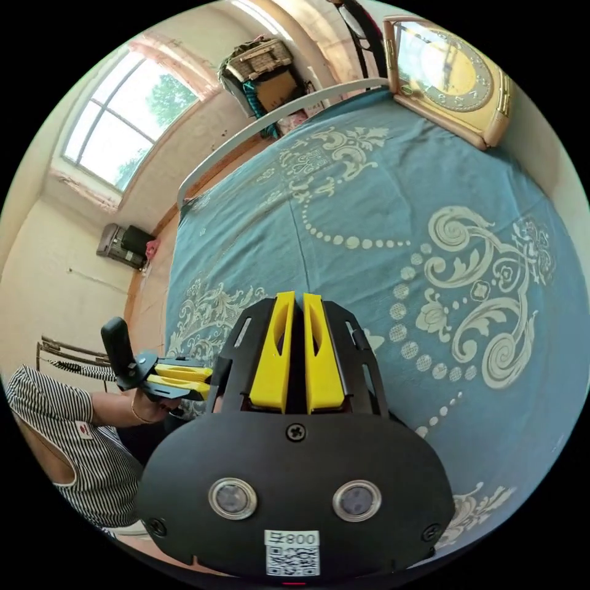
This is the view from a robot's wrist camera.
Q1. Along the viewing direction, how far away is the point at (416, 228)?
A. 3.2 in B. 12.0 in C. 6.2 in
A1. C

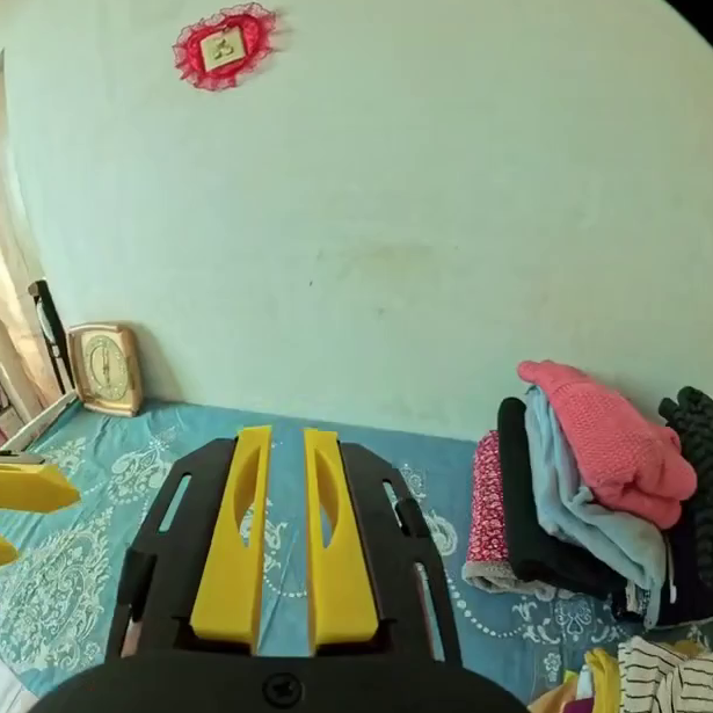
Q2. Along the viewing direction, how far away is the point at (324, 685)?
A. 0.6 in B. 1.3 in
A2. B

